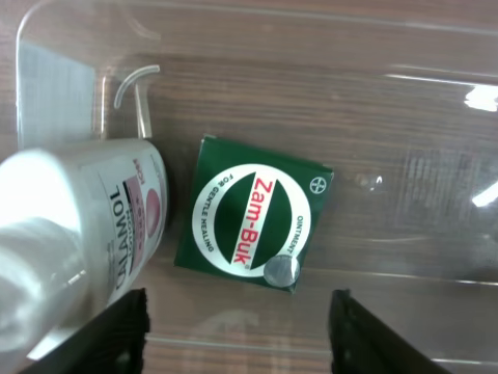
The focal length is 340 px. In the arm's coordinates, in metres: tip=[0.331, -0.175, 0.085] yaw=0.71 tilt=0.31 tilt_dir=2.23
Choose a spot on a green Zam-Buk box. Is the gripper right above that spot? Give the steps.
Green Zam-Buk box: at (261, 188)
Where the gripper would land: (236, 237)
Gap right in the picture: about 0.012 m
Gap up in the picture: about 0.024 m
Picture right, in the arm's axes = (cos(yaw), sin(yaw)) = (cos(0.71), sin(0.71)) = (0.758, 0.652)
Picture up, in the arm's axes = (-sin(yaw), cos(yaw)) = (-0.652, 0.758)
Move = gap right * picture right + gap up * picture up = 0.012 * (0.758, 0.652) + 0.024 * (-0.652, 0.758) = (-0.007, 0.026) m
New position = tip + move = (0.331, -0.175) + (-0.007, 0.026) = (0.324, -0.149) m
Distance to move = sqrt((-0.007)^2 + 0.026^2) = 0.027 m
Lined up (within 0.02 m)? 0.027 >= 0.02, so no
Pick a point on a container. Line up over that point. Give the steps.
Container: at (407, 91)
Where the gripper would land: (236, 237)
Gap right in the picture: about 0.091 m
Gap up in the picture: about 0.072 m
Picture right, in the arm's axes = (cos(yaw), sin(yaw)) = (cos(0.71), sin(0.71)) = (0.758, 0.652)
Picture up, in the arm's axes = (-sin(yaw), cos(yaw)) = (-0.652, 0.758)
Move = gap right * picture right + gap up * picture up = 0.091 * (0.758, 0.652) + 0.072 * (-0.652, 0.758) = (0.022, 0.114) m
New position = tip + move = (0.331, -0.175) + (0.022, 0.114) = (0.353, -0.061) m
Distance to move = sqrt(0.022^2 + 0.114^2) = 0.116 m
Lined up before moving (within 0.02 m)? 0.116 >= 0.02, so no
